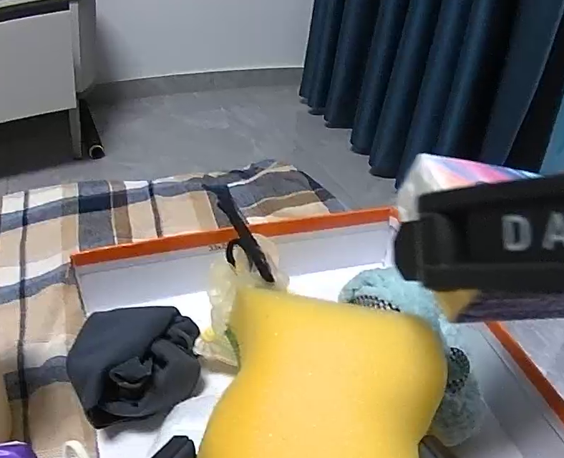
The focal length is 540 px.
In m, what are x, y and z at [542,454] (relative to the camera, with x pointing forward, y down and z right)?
(0.234, 0.113, 0.136)

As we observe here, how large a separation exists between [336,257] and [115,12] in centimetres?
141.9

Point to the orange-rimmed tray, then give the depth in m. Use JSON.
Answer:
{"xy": [550, 389], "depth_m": 0.239}

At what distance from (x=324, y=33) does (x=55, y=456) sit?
151.0cm

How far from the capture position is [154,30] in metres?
1.58

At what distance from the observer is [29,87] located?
107.6 cm

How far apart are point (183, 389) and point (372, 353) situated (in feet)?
0.50

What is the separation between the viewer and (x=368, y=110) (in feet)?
4.59

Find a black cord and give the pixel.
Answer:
(246,250)

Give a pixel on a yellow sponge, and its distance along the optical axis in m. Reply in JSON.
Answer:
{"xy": [321, 453], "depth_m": 0.120}

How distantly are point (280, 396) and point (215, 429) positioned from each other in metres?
0.02

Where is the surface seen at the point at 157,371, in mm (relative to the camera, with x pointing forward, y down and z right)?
(259, 71, -64)

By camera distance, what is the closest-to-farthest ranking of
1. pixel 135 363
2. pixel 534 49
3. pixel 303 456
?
pixel 303 456, pixel 135 363, pixel 534 49

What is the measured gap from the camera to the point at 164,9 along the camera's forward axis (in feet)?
5.09

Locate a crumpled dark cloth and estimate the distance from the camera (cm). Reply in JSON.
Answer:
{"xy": [135, 364], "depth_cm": 25.1}

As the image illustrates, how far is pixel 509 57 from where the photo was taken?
0.91 metres

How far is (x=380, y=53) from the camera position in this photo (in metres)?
1.31

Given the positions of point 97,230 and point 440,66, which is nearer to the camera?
point 97,230

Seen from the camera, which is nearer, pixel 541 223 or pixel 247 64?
pixel 541 223

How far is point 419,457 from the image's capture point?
0.12m

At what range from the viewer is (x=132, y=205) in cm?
44.5
